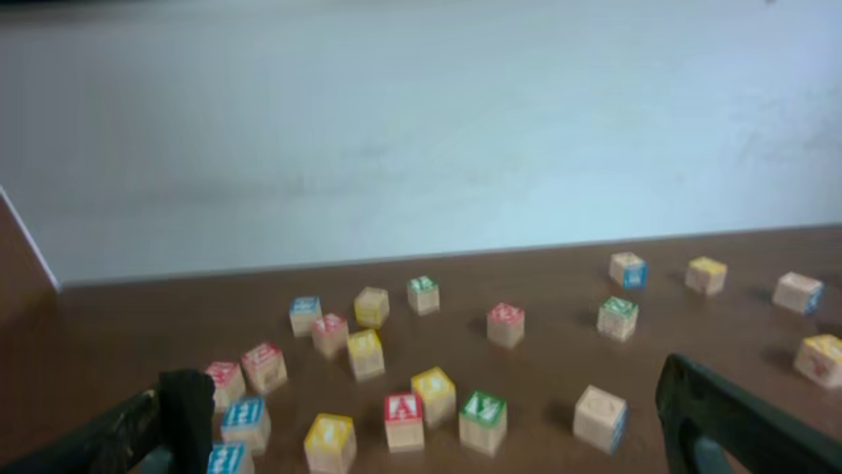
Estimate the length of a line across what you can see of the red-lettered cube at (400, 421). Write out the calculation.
Actual size ≈ 3.0 cm
Edges: (386, 423), (423, 420)
Apparent size = sqrt((423 - 386)^2 + (423 - 420)^2) = 37 px
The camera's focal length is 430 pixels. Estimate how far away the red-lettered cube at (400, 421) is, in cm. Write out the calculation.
Distance = focal length * actual size / apparent size = 430 * 3.0 / 37 = 34.9 cm
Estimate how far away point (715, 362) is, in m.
0.419
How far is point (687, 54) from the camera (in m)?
0.567
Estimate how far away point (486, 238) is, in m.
0.670
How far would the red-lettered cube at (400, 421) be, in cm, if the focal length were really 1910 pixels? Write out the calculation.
Distance = focal length * actual size / apparent size = 1910 * 3.0 / 37 = 154.9 cm
